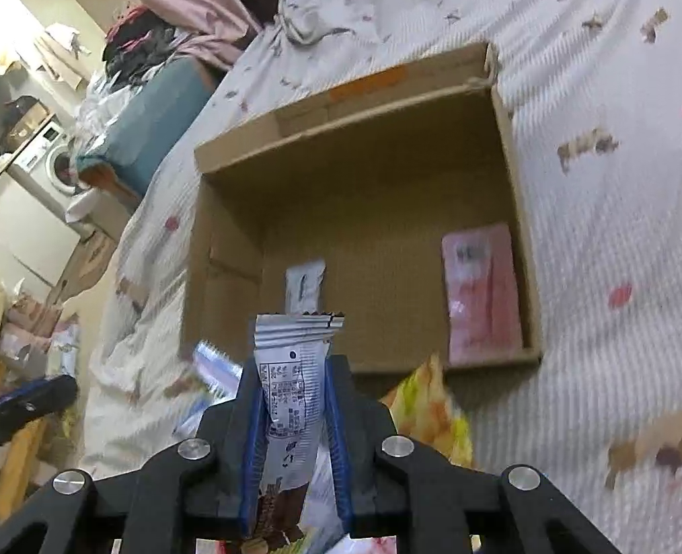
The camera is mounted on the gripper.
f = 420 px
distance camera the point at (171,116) Approximately 0.725 meters.
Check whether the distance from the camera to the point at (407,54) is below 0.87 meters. Yes.
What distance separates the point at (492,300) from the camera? Approximately 0.312 meters.
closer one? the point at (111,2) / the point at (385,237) The point at (385,237).
